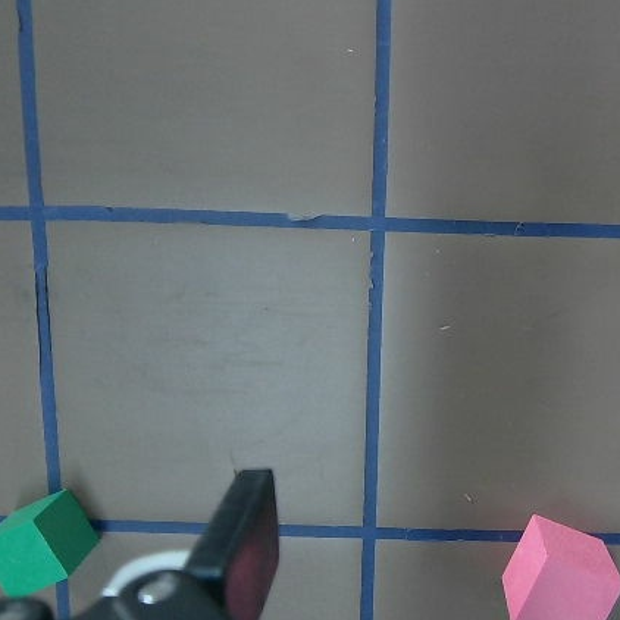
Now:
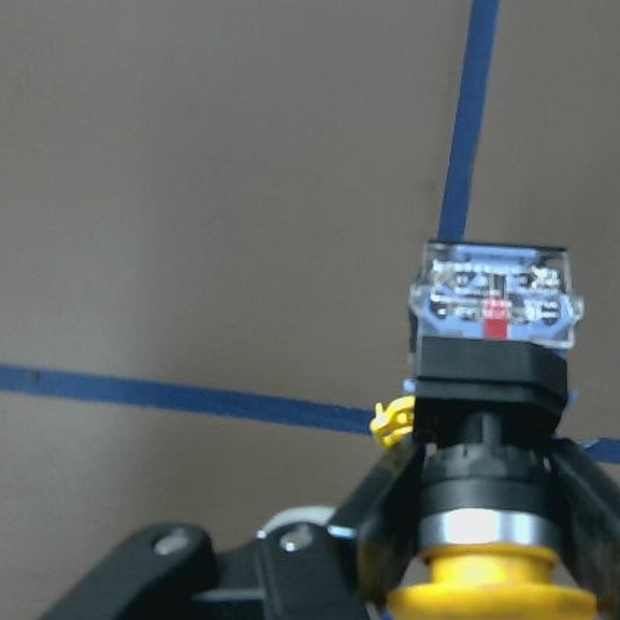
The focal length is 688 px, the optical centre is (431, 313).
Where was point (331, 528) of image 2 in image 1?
on the gripper
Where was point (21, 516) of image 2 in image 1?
[543, 352]
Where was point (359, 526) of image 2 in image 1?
on the gripper
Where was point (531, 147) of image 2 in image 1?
out of view
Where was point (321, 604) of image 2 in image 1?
on the gripper
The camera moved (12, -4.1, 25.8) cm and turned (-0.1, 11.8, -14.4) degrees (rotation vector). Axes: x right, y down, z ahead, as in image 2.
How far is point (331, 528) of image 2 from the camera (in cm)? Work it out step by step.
Match in image 1: it moves with the camera, so can't triangulate
Estimated depth ≈ 11.4 cm
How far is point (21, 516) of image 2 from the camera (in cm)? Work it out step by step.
Match in image 1: (543, 352)
Lens distortion: small
Without the rotation = (543, 352) rotated by (0.1, -11.8, 14.4) degrees = (389, 359)
Shift in x = 389 − 21 = 368 px
Pixels from centre = 389 − 431 = -42 px
Depth = (focal length × move right − pixels from centre × move ahead) / shift = (688 × 12 − (-42) × 25.8) / 368 = (8256 − (-1083.6)) / 368 = 9339.6 / 368 = 25.4 cm
